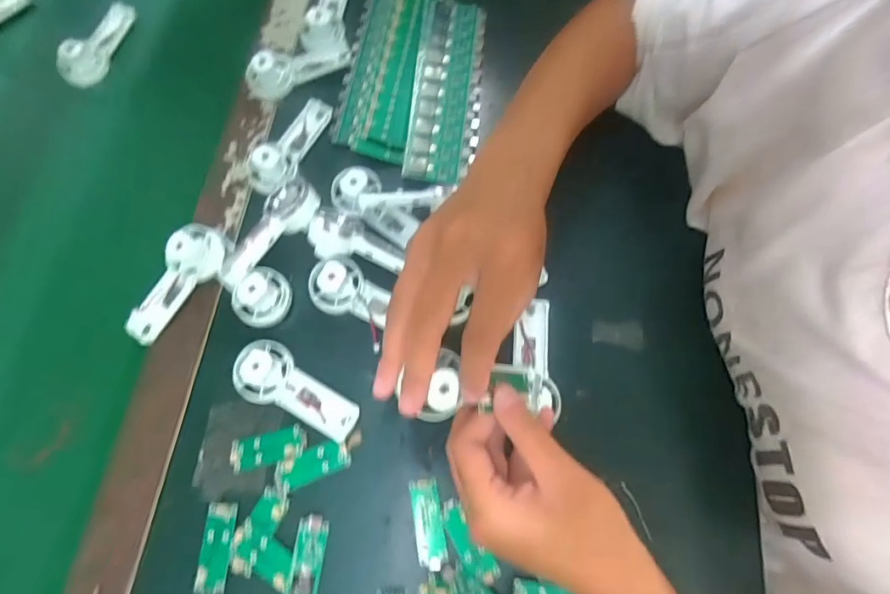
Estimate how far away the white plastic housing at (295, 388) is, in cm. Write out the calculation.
Opposite edges: (234, 360), (359, 418)
Physical size ≈ 9.5 cm
Apparent size = √((359 − 234)² + (418 − 360)²) = 138 px
Focal length ≈ 480 px
Depth = focal length × physical size / apparent size = 480 × 9.5 / 138 = 33.0 cm
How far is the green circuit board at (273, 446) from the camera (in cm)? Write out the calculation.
Opposite edges: (229, 460), (307, 439)
Physical size ≈ 5.5 cm
Apparent size = √((307 − 229)² + (460 − 439)²) = 81 px
Depth = focal length × physical size / apparent size = 480 × 5.5 / 81 = 32.6 cm
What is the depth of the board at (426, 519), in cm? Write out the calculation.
Opposite edges: (423, 478), (434, 573)
Physical size ≈ 6.3 cm
Apparent size = √((434 − 423)² + (573 − 478)²) = 96 px
Depth = focal length × physical size / apparent size = 480 × 6.3 / 96 = 31.5 cm
